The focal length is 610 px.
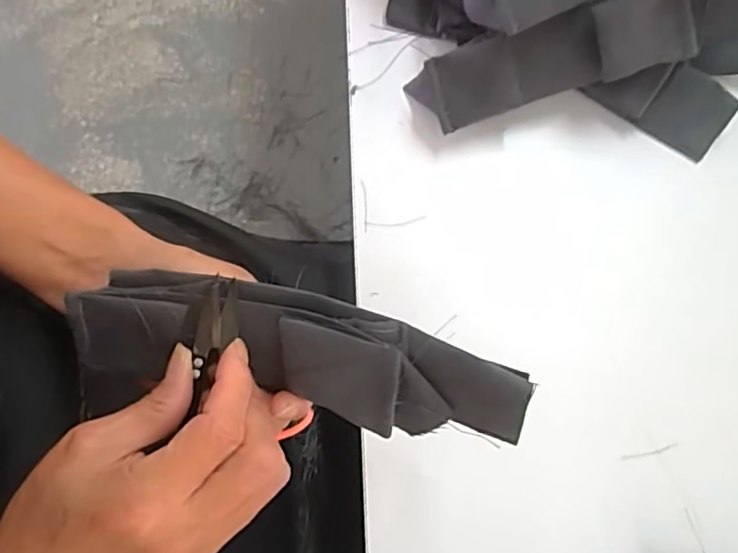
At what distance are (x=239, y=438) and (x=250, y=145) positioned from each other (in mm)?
1093

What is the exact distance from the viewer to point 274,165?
124.0cm

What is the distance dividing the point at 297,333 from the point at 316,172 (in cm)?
102.4

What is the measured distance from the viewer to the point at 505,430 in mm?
241

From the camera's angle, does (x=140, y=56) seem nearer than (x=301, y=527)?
No

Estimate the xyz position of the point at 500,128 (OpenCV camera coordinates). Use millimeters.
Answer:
(85, -96, 392)

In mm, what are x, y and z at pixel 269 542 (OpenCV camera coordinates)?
(-68, 182, 415)

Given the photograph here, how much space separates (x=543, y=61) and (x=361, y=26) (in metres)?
0.128

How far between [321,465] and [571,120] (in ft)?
0.986

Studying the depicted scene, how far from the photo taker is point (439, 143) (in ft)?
1.286

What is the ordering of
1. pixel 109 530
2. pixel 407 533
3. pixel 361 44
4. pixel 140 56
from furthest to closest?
pixel 140 56 > pixel 361 44 > pixel 407 533 > pixel 109 530

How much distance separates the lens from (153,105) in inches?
50.63

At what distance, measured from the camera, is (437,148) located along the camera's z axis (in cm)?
39.2

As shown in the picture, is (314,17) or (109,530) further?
(314,17)

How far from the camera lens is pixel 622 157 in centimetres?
38.5

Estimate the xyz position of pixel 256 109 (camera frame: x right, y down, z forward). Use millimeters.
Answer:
(-235, -348, 1260)

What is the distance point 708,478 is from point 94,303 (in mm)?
330

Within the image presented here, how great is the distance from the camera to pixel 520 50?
0.352 metres

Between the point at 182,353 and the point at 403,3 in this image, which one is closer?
the point at 182,353

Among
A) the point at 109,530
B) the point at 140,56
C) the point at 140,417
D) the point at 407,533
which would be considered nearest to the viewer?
the point at 109,530

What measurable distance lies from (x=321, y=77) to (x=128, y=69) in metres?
0.425

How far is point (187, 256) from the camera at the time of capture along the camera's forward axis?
27.7 cm

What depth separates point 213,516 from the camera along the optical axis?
0.719ft
